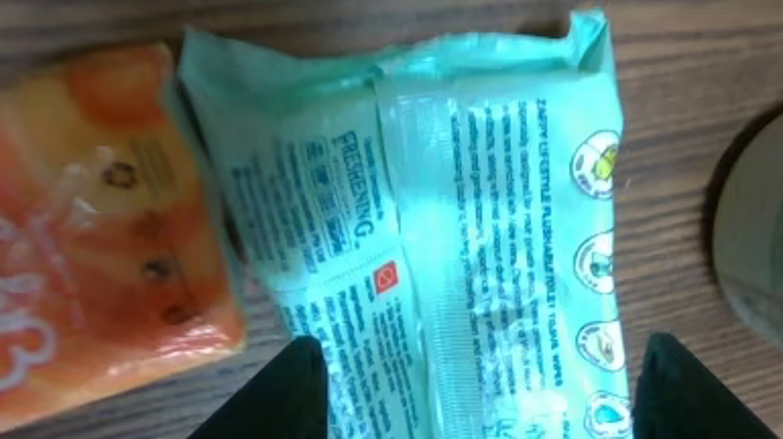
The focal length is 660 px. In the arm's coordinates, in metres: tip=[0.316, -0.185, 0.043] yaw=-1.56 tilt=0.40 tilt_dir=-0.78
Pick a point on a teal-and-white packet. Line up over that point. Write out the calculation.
Teal-and-white packet: at (413, 159)
Where the gripper would land: (415, 283)
Gap right in the picture: about -0.001 m
Gap up in the picture: about 0.025 m
Picture right, in the arm's axes = (cos(yaw), sin(yaw)) = (cos(-1.56), sin(-1.56)) = (0.011, -1.000)
Picture up, in the arm's axes = (-sin(yaw), cos(yaw)) = (1.000, 0.011)
Move = gap right * picture right + gap up * picture up = -0.001 * (0.011, -1.000) + 0.025 * (1.000, 0.011) = (0.025, 0.001) m
New position = tip + move = (0.316, -0.185) + (0.025, 0.001) = (0.341, -0.184) m
Distance to move = sqrt(0.025^2 + 0.001^2) = 0.025 m
Lined up to begin with (within 0.02 m)? 0.025 >= 0.02, so no
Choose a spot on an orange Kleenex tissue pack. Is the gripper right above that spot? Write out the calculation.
Orange Kleenex tissue pack: at (29, 289)
Where the gripper would land: (415, 283)
Gap right in the picture: about -0.065 m
Gap up in the picture: about 0.006 m
Picture right, in the arm's axes = (cos(yaw), sin(yaw)) = (cos(-1.56), sin(-1.56)) = (0.011, -1.000)
Picture up, in the arm's axes = (-sin(yaw), cos(yaw)) = (1.000, 0.011)
Move = gap right * picture right + gap up * picture up = -0.065 * (0.011, -1.000) + 0.006 * (1.000, 0.011) = (0.005, 0.065) m
New position = tip + move = (0.316, -0.185) + (0.005, 0.065) = (0.321, -0.120) m
Distance to move = sqrt(0.005^2 + 0.065^2) = 0.065 m
Lined up (within 0.02 m)? 0.065 >= 0.02, so no
